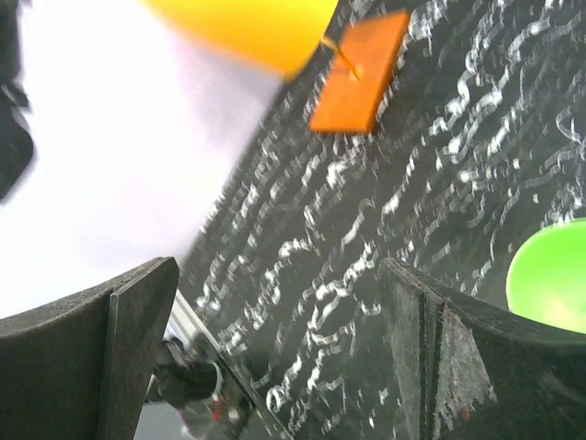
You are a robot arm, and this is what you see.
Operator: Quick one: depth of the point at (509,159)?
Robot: 16.5 inches.
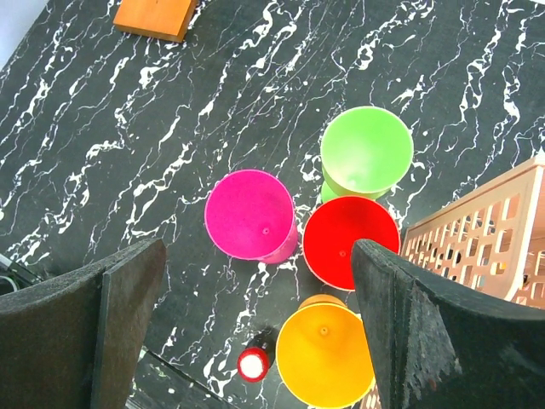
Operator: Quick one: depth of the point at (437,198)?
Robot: 17.6 inches.
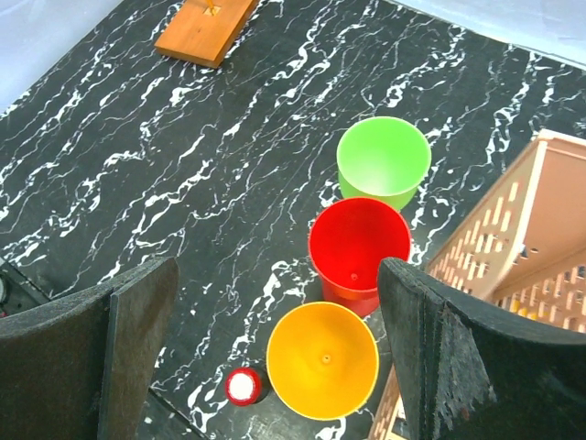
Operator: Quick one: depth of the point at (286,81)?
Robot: 22.7 inches.
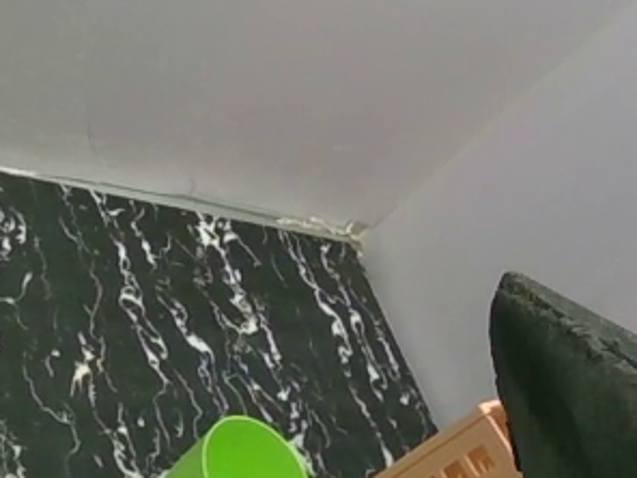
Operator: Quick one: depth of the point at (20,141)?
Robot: 30.7 inches.
